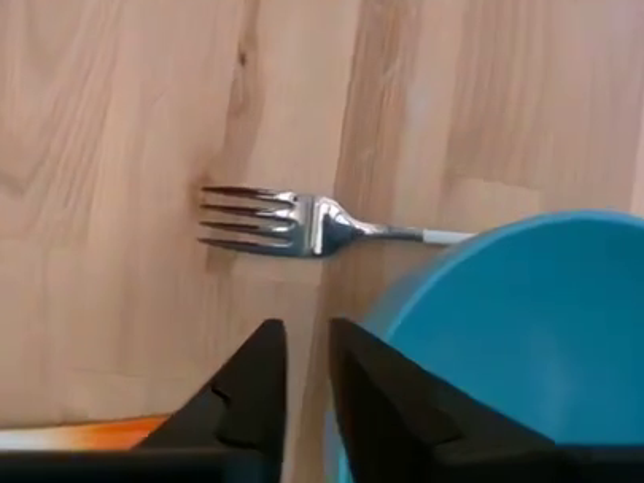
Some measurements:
From the spot at pixel (627,307), how far is the spot at pixel (611,166) (mm)?

approximately 93 mm

which of the spot at pixel (360,315) and the spot at pixel (97,173) does the camera see from farther away

the spot at pixel (360,315)

How far back from the lens is the spot at pixel (248,316) (mm)?

approximately 215 mm

